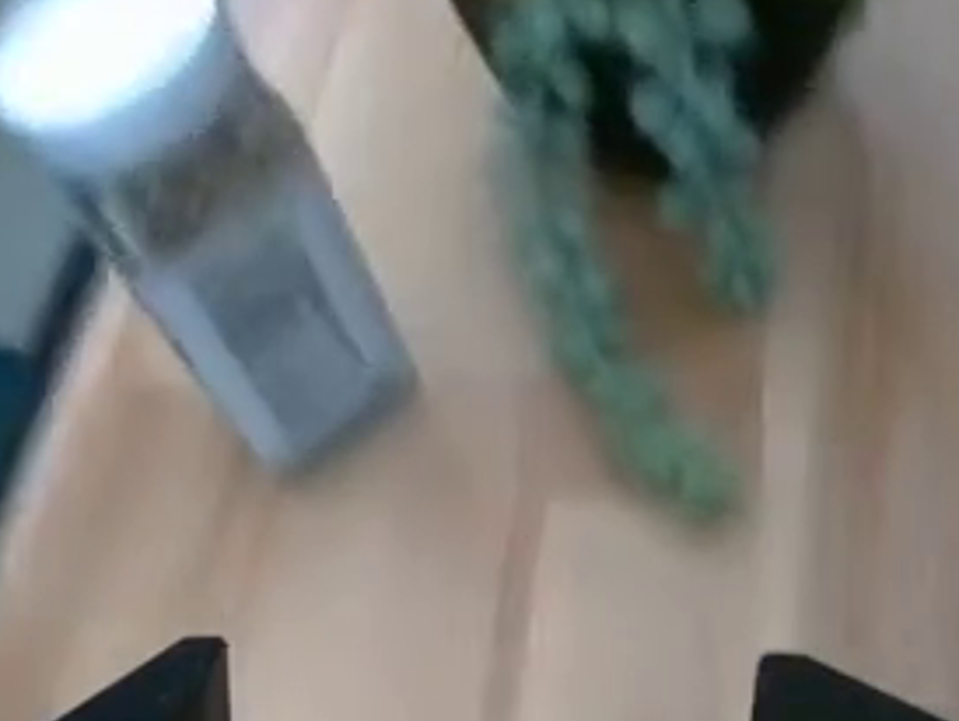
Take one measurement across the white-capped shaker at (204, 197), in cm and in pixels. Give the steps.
Actual span: about 4.2 cm
Edge pixels: (106, 254), (306, 139)
Span in the image = sqrt((306 - 106)^2 + (254 - 139)^2) = 231 px
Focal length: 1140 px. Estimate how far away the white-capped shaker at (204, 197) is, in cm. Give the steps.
Depth = focal length * actual span / span in the image = 1140 * 4.2 / 231 = 20.7 cm
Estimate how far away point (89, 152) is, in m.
0.190
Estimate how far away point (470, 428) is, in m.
0.260
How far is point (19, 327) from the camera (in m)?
1.482
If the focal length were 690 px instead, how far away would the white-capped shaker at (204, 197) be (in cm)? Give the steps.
Depth = focal length * actual span / span in the image = 690 * 4.2 / 231 = 12.5 cm
